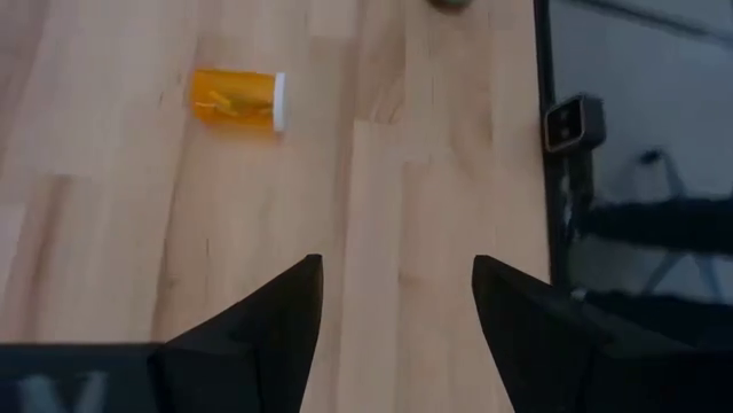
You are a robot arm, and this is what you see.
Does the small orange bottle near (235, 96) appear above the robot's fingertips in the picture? yes
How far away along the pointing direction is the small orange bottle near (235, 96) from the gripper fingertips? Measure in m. approx. 0.191 meters
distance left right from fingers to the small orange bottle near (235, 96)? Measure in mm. left by 111 millimeters
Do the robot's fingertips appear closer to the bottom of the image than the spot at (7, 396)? no
